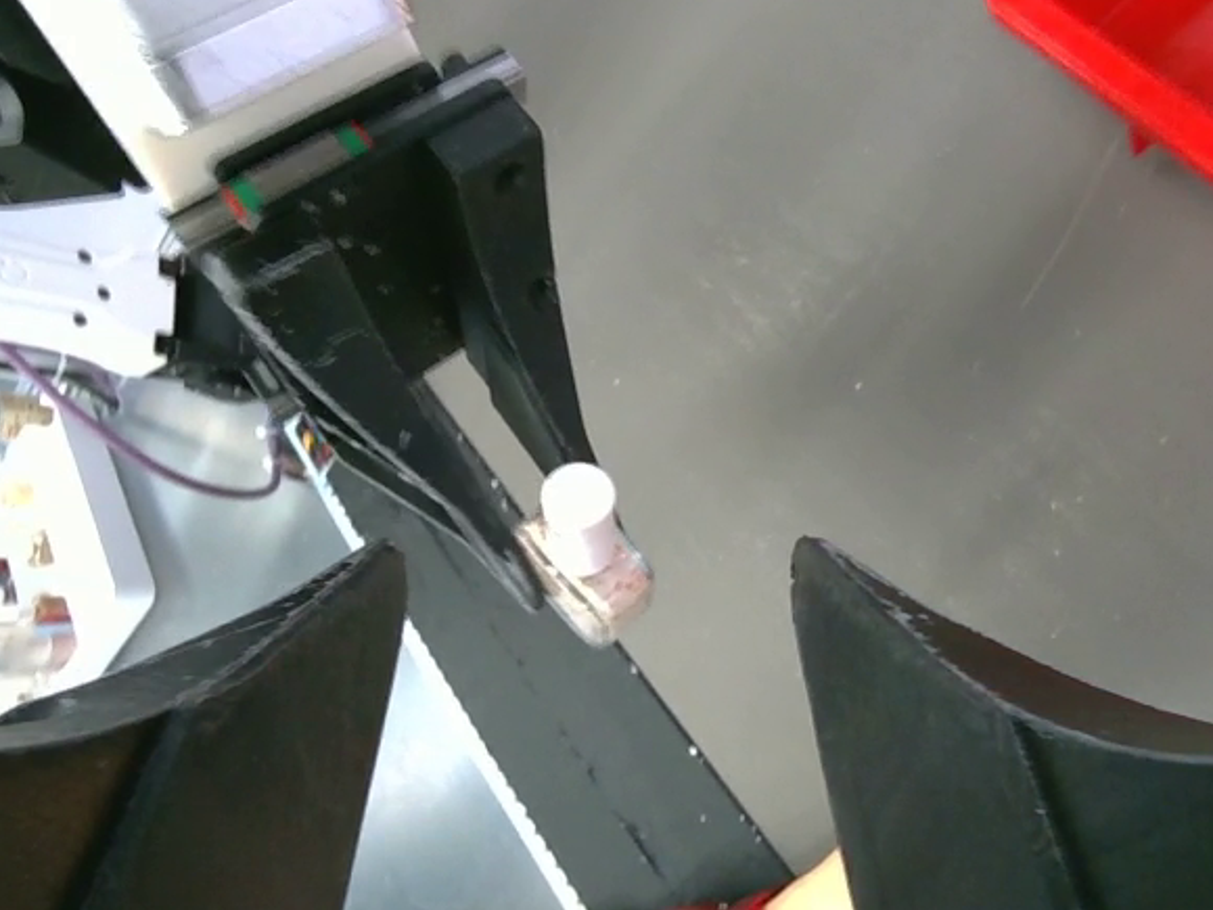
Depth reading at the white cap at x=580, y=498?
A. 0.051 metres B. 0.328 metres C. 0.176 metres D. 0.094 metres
C
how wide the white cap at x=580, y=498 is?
0.015 metres
